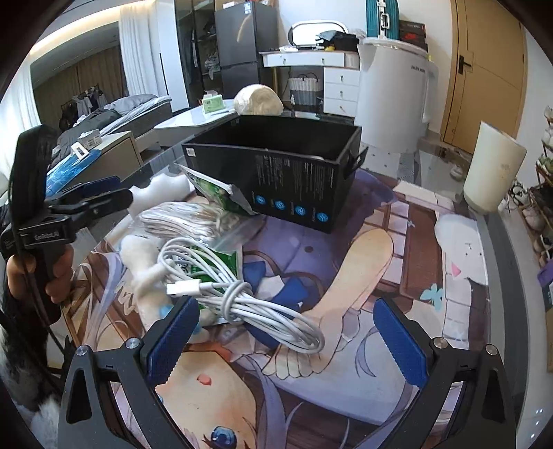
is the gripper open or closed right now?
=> it looks open
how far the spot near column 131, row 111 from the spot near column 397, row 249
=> approx. 207.1 cm
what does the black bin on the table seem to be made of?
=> it looks like it's made of plastic.
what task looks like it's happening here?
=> it looks like items from a pile on the table are being sorted or put into a bin.
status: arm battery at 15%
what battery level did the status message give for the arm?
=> it said the arm battery is at 15%.
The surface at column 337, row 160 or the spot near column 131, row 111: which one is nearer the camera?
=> the surface at column 337, row 160
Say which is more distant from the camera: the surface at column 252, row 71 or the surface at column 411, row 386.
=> the surface at column 252, row 71
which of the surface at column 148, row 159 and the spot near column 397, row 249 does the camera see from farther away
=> the surface at column 148, row 159
